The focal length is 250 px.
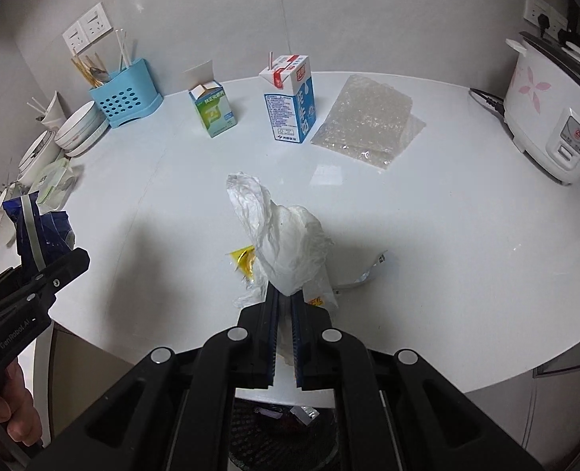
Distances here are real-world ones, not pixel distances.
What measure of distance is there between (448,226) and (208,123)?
14.03 inches

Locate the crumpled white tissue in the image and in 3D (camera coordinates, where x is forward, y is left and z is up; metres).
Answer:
(285,247), at (0.112, 0.002, -0.005)

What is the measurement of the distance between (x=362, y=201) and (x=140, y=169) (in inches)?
13.98

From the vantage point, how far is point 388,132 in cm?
31.0

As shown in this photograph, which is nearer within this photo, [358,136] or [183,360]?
[183,360]

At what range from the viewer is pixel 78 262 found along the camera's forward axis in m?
0.129

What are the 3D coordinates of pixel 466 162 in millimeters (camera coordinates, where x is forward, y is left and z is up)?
(271, -253, 101)

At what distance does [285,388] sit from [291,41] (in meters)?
0.543

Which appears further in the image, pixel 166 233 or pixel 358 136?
pixel 358 136

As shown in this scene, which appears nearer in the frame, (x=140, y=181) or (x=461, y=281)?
(x=461, y=281)

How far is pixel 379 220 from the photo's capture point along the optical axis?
0.814ft

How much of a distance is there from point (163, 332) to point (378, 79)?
545 millimetres

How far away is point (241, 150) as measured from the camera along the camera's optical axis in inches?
12.92

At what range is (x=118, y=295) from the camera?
9.59 inches

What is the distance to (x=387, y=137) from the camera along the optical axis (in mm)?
306

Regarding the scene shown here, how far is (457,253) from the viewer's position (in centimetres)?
21.6

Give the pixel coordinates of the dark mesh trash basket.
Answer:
(281, 441)

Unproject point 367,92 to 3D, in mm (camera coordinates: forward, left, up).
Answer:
(325, -124, 224)

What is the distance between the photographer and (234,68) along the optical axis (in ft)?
1.403
